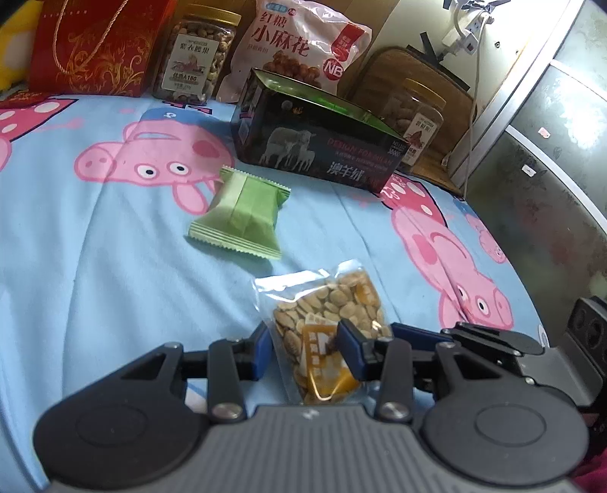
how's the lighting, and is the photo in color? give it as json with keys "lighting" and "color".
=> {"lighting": "fairly soft and a bit dim", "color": true}
Guess how far the pink snack bag near (x=299, y=41) is from the lens. Tell me briefly.
=> Approximately 0.356 m.
depth from camera for the nut jar near (x=197, y=49)
Tell me briefly.
=> 0.284 m, roughly.
How much is the distance from the nut jar near (x=197, y=49) to the green wrapped snack near (x=242, y=212)? Answer in a sentence.
=> My estimate is 0.293 m.
Give the depth of the green wrapped snack near (x=242, y=212) relative to the camera. Tell me briefly.
=> Close to 0.190 m.
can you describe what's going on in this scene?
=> a black gripper is reaching over a blue cloth printed with pink cartoon pigs, with a clear packet of tan, nut- or bean-like pieces between its jaws. a small green wrapped packet lies a bit further away. at the back there's a dark box, a pink and white snack bag, a couple of clear jars and a red bag.
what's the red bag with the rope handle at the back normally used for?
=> it's normally used for carrying things, like gifts or shopping.
